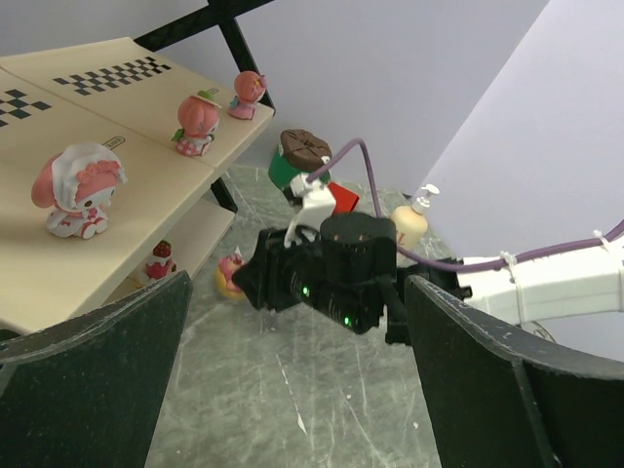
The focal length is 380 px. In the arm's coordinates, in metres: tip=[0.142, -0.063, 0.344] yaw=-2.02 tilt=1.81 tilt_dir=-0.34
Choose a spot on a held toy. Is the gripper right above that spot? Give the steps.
Held toy: pixel (227, 274)
Spot straight below the gripper: (220, 410)
Error right in the picture ≈ 0.002 m
Error up in the picture ≈ 0.293 m
Picture right, in the arm's axes = (cos(yaw), sin(yaw)) = (cos(-2.02), sin(-2.02)) = (-0.434, -0.901)
Picture up, in the arm's axes = (-sin(yaw), cos(yaw)) = (0.901, -0.434)
Move = error right * picture right + error up * picture up = 0.002 * (-0.434, -0.901) + 0.293 * (0.901, -0.434) = (0.263, -0.129) m
Goal = tip + move = (0.142, -0.063) + (0.263, -0.129) = (0.405, -0.192) m
Length of the move = sqrt(0.263^2 + (-0.129)^2) = 0.293 m
Lined up (within 0.02 m)? 0.293 >= 0.02, so no
